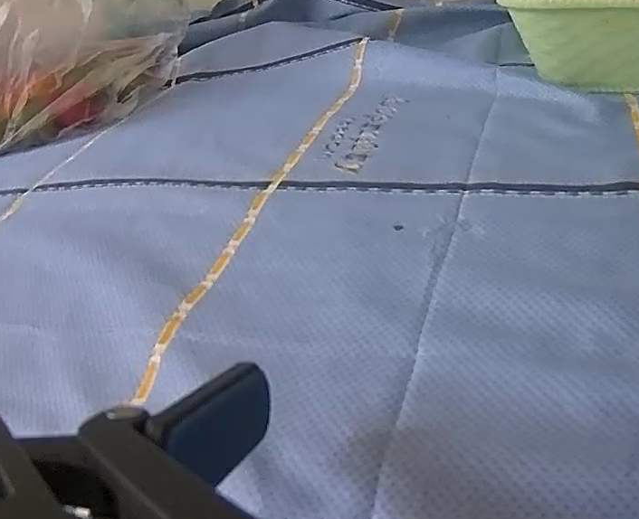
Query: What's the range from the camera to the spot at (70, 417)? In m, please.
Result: 0.202 m
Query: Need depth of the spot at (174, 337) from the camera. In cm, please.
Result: 22.1 cm
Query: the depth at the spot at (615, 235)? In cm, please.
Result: 21.3 cm
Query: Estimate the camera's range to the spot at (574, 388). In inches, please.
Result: 6.5 in
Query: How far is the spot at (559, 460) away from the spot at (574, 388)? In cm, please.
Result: 2.4 cm
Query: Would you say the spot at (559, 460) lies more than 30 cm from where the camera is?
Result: No
